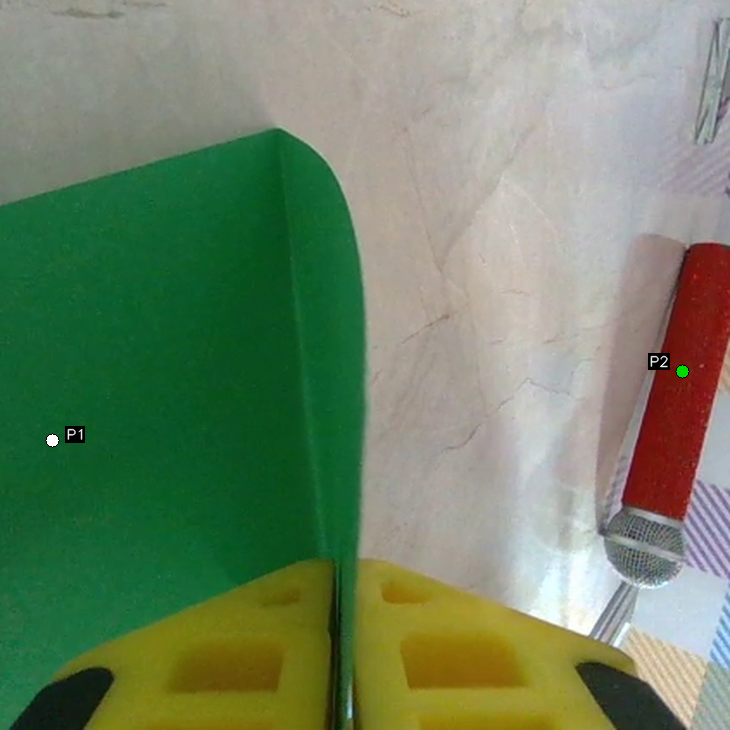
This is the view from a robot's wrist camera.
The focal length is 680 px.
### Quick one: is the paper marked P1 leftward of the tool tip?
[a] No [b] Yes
[b]

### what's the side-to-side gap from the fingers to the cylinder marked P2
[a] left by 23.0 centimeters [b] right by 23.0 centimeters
[b]

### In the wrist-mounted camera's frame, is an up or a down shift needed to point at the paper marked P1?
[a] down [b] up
[b]

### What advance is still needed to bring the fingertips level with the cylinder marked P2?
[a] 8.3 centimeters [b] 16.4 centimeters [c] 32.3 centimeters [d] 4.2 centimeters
[c]

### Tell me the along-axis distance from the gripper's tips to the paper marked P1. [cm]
1.1 centimeters

